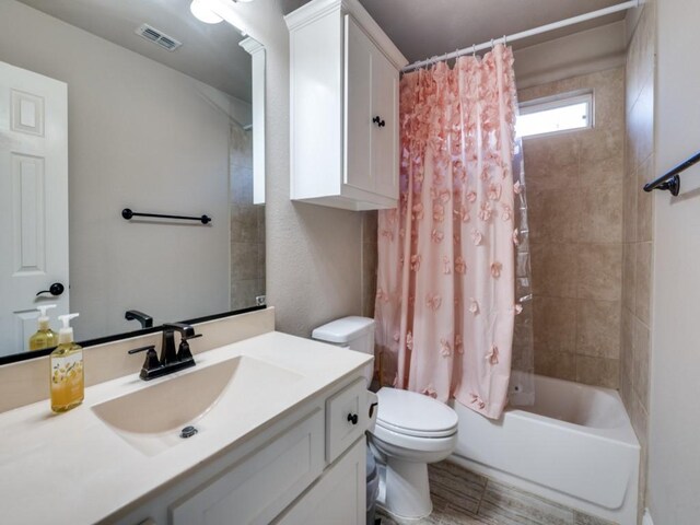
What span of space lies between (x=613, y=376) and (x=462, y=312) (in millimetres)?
1062

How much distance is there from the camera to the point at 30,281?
0.73 metres

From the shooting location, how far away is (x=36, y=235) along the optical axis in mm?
729

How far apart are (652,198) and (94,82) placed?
1972 mm

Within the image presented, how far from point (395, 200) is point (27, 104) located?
1.40m

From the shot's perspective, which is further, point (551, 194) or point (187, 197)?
point (551, 194)

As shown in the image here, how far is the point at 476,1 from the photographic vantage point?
1555 mm

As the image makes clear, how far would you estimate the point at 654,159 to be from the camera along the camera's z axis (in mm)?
1177

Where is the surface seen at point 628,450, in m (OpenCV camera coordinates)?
(1.20, 0.81, 1.30)

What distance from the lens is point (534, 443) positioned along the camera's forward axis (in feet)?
4.89

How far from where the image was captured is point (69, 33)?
789 millimetres

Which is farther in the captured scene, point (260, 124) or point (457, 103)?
point (457, 103)

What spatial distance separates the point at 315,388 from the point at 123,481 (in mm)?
402

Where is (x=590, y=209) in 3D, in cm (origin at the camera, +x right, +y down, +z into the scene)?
(149, -33, 188)

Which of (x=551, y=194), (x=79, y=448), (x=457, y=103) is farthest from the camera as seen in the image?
(x=551, y=194)

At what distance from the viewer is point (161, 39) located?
974 mm

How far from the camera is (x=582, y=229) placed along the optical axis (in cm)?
190

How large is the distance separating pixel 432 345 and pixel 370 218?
0.87 metres

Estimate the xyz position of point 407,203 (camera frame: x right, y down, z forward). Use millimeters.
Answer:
(335, -341, 1762)

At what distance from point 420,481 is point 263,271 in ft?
3.90

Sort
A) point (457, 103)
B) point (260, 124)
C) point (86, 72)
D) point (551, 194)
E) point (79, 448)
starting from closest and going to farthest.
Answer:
1. point (79, 448)
2. point (86, 72)
3. point (260, 124)
4. point (457, 103)
5. point (551, 194)

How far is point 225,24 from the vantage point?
115 cm

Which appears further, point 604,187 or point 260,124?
point 604,187
